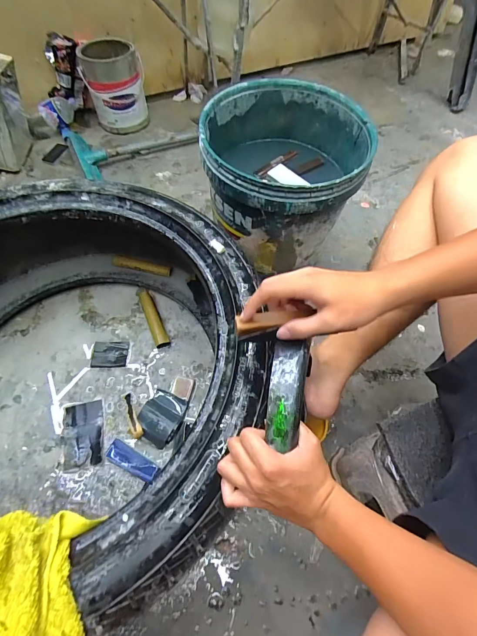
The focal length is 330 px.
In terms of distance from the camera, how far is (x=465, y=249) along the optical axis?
0.299 meters

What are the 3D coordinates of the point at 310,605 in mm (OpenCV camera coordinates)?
(109, 439, 496)

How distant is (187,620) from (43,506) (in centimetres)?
29.5

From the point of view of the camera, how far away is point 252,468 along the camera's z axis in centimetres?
32.1

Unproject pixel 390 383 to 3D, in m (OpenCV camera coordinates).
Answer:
(0.317, 0.137, 0.678)

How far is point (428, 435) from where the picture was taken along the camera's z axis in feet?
1.366

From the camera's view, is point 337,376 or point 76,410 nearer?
point 337,376

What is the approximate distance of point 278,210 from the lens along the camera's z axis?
0.525 meters

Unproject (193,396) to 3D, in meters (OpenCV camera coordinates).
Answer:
(-0.088, 0.156, 0.643)

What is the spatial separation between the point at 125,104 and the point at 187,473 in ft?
3.616

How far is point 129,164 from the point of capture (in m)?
1.013

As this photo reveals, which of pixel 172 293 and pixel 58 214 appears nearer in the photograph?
pixel 58 214

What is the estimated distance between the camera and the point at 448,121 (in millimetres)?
1189

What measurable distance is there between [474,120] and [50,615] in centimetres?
168.9

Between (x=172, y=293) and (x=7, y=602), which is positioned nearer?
(x=7, y=602)

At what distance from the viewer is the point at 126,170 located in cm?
99.9

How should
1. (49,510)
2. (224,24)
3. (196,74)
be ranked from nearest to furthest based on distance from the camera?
(49,510) < (224,24) < (196,74)

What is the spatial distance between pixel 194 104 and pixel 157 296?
87.4cm

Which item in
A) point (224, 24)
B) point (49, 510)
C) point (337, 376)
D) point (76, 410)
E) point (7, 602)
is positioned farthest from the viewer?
point (224, 24)

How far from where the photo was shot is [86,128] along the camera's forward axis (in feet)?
3.542

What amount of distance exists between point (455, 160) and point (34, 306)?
838mm

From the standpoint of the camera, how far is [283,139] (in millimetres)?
725

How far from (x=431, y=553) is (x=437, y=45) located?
6.843 ft
